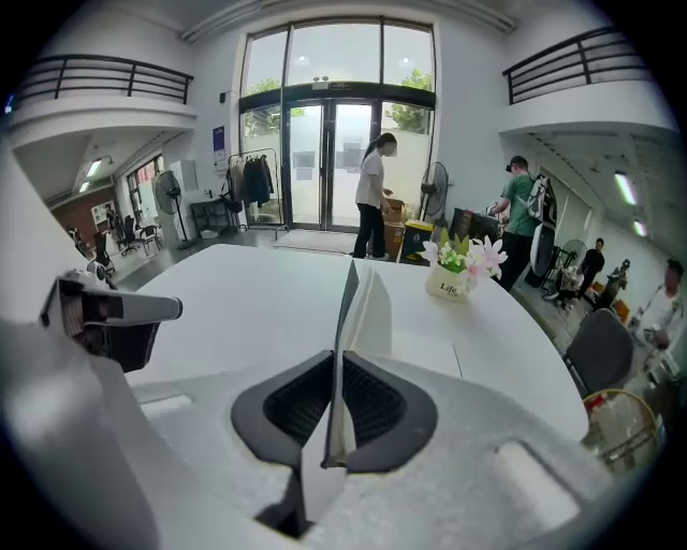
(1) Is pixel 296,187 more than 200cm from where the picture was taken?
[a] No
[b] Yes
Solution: b
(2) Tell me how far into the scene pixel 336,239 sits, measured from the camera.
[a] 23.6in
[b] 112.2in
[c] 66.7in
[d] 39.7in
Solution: b
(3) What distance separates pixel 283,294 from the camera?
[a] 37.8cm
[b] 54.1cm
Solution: a
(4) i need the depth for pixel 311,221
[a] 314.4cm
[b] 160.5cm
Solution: a
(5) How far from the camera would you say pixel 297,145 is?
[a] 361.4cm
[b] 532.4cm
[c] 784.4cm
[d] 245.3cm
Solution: d
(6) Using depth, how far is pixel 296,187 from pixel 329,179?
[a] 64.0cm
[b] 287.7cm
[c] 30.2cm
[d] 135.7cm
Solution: a
